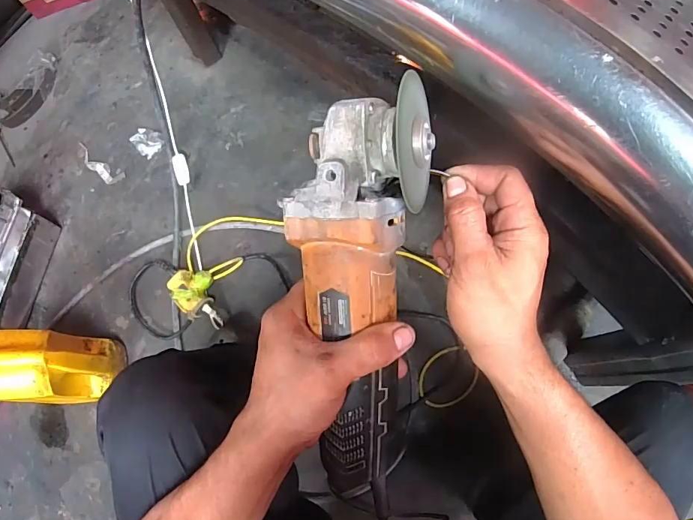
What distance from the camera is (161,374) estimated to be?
0.35m

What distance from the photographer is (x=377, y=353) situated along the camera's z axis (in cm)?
26.2

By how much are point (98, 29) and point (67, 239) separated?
0.67 meters

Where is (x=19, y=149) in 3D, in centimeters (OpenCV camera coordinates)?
(-92.1, -32.1, 104.1)

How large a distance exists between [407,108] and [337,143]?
4.4 cm

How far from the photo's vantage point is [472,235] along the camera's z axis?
268mm

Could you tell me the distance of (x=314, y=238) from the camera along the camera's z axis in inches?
10.30

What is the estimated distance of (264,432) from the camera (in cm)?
27.0

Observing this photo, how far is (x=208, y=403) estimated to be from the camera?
0.34m

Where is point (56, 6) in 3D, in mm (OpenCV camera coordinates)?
(-956, -862, 1145)

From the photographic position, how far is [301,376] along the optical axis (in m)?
0.27

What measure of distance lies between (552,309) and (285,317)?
575 millimetres

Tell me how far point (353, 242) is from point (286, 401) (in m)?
0.10

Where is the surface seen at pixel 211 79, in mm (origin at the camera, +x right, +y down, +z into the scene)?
(-303, -413, 966)

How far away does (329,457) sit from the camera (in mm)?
321

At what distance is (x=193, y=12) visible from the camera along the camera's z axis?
945 millimetres

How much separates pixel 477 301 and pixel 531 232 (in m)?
0.05

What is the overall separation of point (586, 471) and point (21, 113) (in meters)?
1.47
